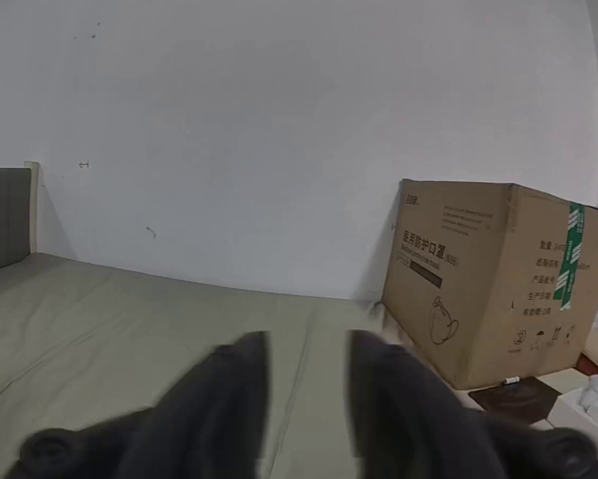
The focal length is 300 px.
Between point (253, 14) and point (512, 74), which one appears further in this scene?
point (512, 74)

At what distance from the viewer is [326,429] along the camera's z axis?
1.562 feet

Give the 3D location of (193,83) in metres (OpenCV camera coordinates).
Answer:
(-0.396, -0.569, 0.977)

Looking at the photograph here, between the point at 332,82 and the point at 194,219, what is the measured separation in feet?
2.377

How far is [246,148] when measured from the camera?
3.428ft

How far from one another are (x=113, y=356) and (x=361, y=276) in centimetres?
90.4

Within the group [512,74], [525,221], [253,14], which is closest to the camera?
[525,221]

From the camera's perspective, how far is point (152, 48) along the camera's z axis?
3.049ft

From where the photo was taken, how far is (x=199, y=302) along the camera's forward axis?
921 millimetres

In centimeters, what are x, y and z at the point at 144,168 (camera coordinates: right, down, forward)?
(-57.8, -25.6, 101.9)

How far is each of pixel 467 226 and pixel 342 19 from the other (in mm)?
914

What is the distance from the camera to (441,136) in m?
1.092

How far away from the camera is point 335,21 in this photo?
972 millimetres

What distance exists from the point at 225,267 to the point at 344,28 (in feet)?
3.399

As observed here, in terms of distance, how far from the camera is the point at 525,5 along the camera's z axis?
3.150 ft

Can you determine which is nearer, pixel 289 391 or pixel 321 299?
pixel 289 391

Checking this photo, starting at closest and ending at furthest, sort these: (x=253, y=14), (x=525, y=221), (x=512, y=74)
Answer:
(x=525, y=221) < (x=253, y=14) < (x=512, y=74)

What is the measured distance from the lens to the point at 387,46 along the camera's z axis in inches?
39.59

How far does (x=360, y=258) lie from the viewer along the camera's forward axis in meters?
1.162

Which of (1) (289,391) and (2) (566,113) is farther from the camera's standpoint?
(2) (566,113)

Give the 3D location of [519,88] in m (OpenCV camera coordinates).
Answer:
(1.041, -0.686, 1.057)

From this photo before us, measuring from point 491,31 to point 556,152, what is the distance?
691mm

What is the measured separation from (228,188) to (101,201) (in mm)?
522
